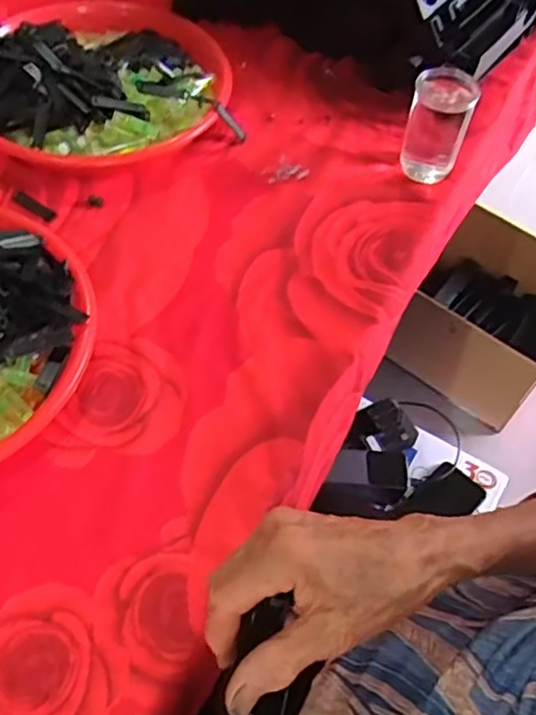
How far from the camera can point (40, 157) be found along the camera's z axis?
573mm

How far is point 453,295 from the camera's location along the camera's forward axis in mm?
1215

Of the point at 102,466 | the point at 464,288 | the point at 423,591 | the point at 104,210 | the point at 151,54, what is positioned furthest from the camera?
the point at 464,288

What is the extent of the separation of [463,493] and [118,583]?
0.61 metres

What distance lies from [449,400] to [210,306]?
64.7 centimetres

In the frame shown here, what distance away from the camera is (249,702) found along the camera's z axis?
29.4 cm

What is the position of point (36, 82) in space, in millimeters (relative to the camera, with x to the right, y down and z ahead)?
(-201, -236, 583)

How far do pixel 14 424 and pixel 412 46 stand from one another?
510 millimetres

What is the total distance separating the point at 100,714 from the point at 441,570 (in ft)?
0.67

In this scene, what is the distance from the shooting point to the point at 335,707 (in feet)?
1.12

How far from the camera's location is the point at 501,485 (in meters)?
0.91

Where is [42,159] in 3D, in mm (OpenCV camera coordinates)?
(-194, -169, 573)

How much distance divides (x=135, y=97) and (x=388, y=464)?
53.3 cm

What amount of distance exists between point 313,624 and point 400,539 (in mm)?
63

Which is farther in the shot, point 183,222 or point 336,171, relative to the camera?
point 336,171

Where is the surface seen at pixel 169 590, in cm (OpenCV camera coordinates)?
(-6.0, 14.2, 38.6)

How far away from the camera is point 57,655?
359 millimetres

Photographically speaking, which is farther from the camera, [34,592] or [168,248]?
[168,248]

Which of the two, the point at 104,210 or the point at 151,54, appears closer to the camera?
the point at 104,210

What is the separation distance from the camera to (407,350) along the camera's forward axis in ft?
3.34

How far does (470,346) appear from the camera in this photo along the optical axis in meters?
1.00

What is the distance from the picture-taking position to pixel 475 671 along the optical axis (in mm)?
331

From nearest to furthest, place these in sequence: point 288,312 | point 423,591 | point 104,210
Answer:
point 423,591
point 288,312
point 104,210
